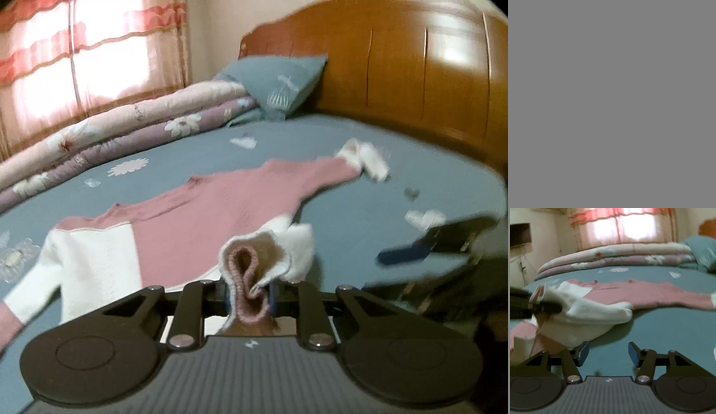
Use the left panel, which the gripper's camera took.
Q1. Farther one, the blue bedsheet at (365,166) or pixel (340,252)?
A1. blue bedsheet at (365,166)

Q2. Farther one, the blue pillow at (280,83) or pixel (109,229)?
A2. blue pillow at (280,83)

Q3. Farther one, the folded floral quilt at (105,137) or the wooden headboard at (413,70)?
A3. folded floral quilt

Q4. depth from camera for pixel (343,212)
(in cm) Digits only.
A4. 37.2

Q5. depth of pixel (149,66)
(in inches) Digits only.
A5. 73.0

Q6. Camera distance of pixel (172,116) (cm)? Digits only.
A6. 92.2

